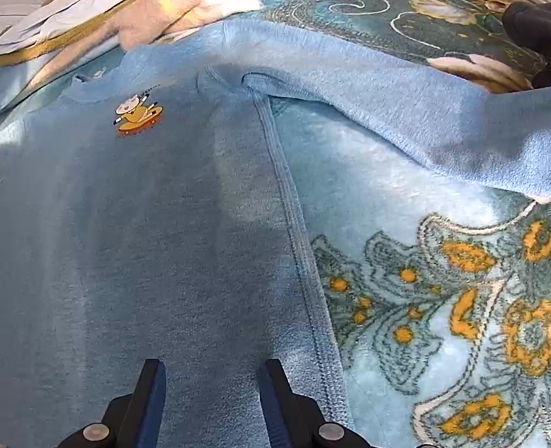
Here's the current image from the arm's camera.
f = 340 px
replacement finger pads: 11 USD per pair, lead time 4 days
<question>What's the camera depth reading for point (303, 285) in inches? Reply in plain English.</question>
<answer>Point (303, 285) lies at roughly 5.9 inches from the camera.</answer>
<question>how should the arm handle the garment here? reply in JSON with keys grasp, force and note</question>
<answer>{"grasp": "pinch a fold or edge of the fabric", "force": "light", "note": "lift slowly and avoid grabbing the bedding underneath"}</answer>
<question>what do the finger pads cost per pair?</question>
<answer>The finger pads cost 11 USD per pair.</answer>
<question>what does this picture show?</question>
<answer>A blue long-sleeved top with a small cartoon figure on the chest is spread out on a patterned blanket, with two dark gripper fingers at the bottom of the view.</answer>
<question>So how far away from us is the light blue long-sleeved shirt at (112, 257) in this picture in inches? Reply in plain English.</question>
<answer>Relative to the camera, the light blue long-sleeved shirt at (112, 257) sits at a depth of 7.0 inches.</answer>
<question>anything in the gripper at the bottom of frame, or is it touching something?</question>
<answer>nothing gripped, fingers look open</answer>
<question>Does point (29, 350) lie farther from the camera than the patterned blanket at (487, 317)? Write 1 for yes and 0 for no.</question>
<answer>1</answer>
